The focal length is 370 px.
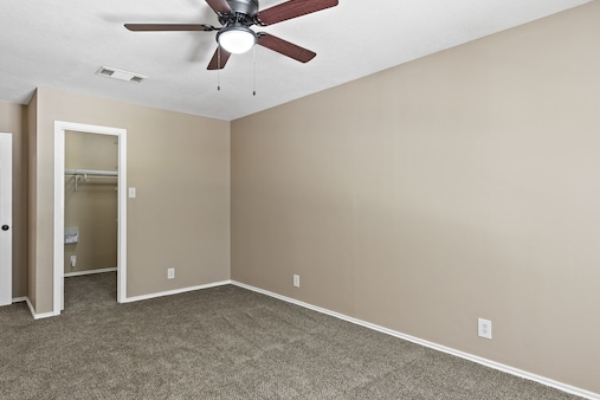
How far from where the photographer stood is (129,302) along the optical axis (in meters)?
4.17

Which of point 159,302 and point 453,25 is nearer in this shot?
point 453,25

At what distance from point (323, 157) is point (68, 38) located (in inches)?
97.1

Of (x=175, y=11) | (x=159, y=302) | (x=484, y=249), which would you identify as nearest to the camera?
(x=175, y=11)

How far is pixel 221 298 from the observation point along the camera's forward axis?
4.39 metres

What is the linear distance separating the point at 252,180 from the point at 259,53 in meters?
2.15

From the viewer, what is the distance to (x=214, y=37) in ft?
8.72

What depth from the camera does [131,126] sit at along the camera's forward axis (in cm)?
430

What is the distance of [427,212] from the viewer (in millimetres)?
3078

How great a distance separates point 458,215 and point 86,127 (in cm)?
383

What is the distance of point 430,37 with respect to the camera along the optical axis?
276cm

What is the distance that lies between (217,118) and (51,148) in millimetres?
2101

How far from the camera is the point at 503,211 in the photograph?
8.76 feet

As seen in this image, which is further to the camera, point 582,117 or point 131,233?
point 131,233

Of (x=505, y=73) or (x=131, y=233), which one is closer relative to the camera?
(x=505, y=73)

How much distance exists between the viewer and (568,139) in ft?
7.91

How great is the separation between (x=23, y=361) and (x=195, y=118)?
3.33 metres

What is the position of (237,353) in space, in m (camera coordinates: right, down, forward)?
(-0.50, 1.21, 2.84)

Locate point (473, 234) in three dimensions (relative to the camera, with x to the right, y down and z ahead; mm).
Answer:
(1295, 265, 2814)

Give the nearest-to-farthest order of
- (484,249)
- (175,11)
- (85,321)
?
(175,11)
(484,249)
(85,321)

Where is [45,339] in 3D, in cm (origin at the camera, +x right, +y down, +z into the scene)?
(-221, 121, 302)

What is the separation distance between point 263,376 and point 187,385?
0.50 meters

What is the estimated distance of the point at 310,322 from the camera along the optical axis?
3.59m
